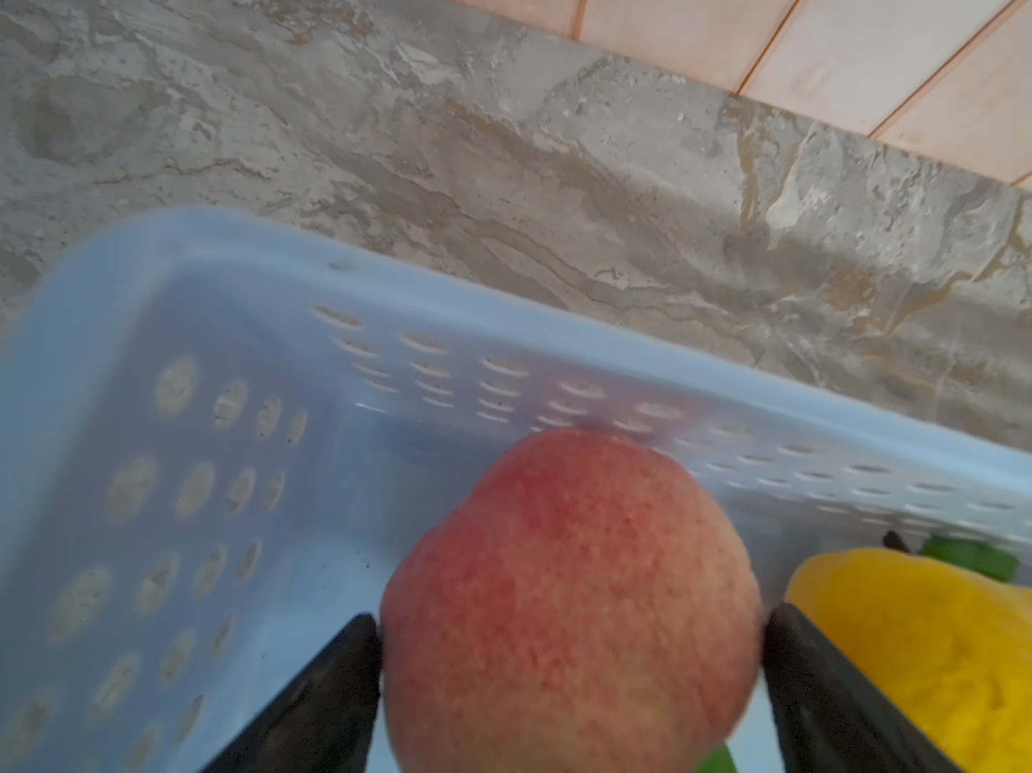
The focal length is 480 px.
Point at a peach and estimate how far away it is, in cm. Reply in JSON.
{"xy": [574, 620], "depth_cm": 7.5}
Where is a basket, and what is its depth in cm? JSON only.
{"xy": [252, 396], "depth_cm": 9.4}
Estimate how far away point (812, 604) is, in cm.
12.4
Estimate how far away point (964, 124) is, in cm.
19.4
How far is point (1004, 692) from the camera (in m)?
0.095
